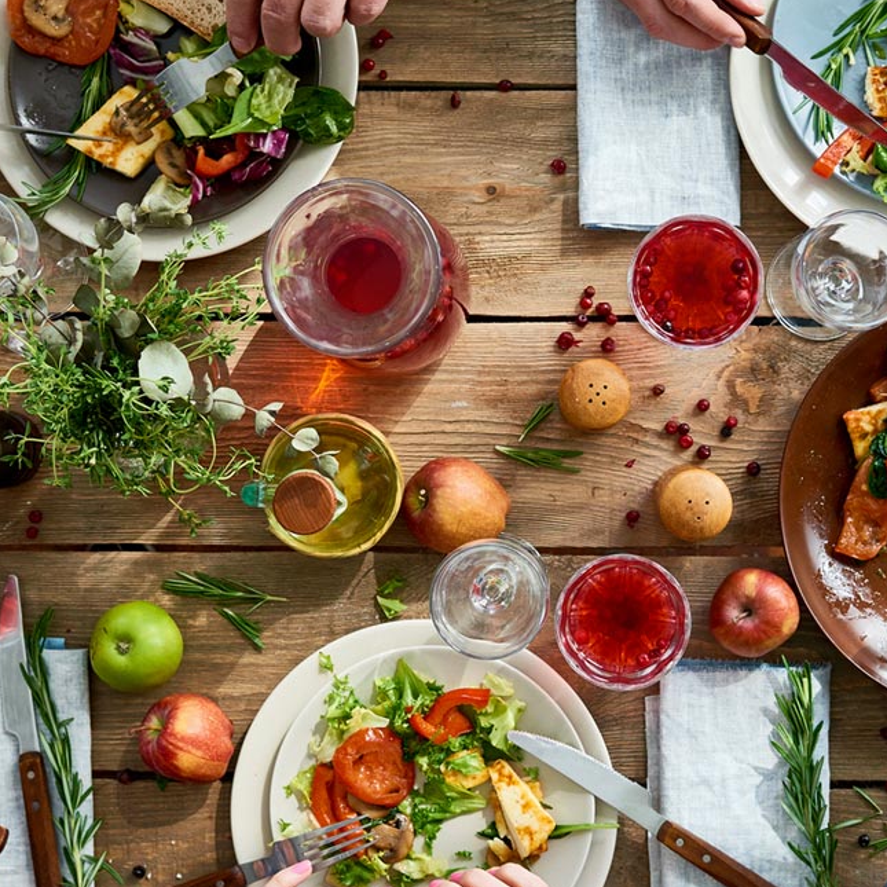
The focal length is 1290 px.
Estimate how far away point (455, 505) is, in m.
2.203
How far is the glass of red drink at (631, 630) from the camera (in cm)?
223.8
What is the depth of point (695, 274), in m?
2.203
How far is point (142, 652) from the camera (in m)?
2.211
